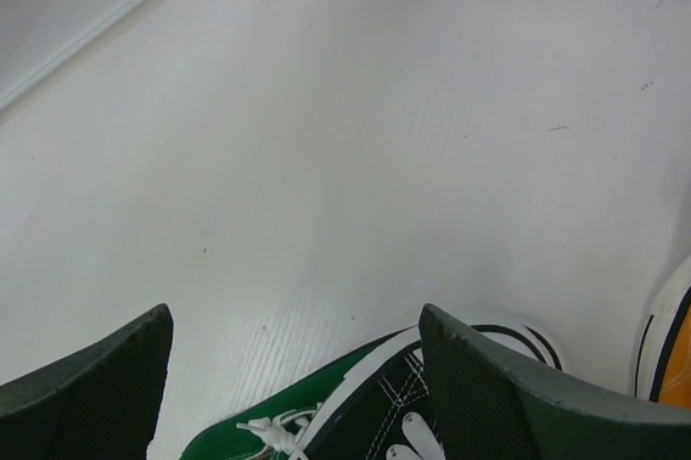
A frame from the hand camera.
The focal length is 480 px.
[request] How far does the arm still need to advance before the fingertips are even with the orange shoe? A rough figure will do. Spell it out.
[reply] Three centimetres.
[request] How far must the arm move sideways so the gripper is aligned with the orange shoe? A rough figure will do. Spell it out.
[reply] Right twenty centimetres.
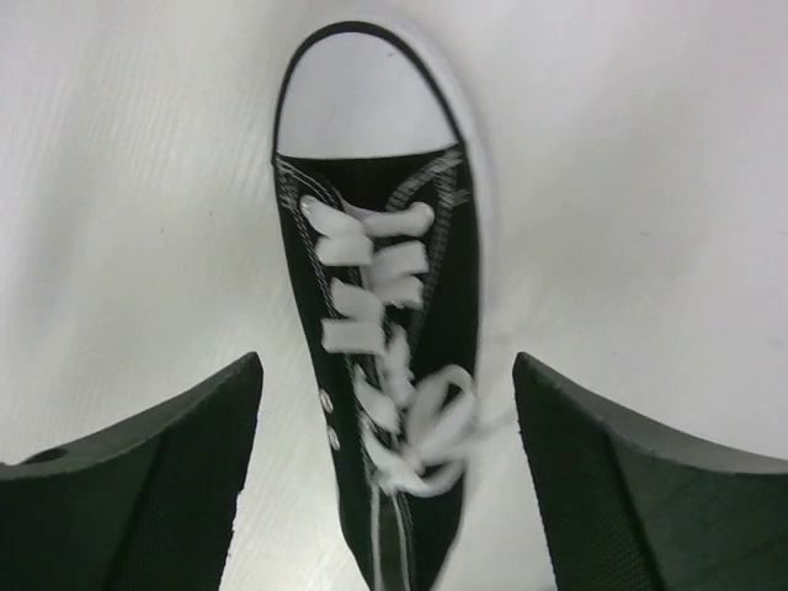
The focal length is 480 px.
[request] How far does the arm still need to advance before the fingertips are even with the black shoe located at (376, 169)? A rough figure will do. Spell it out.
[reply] Seven centimetres.
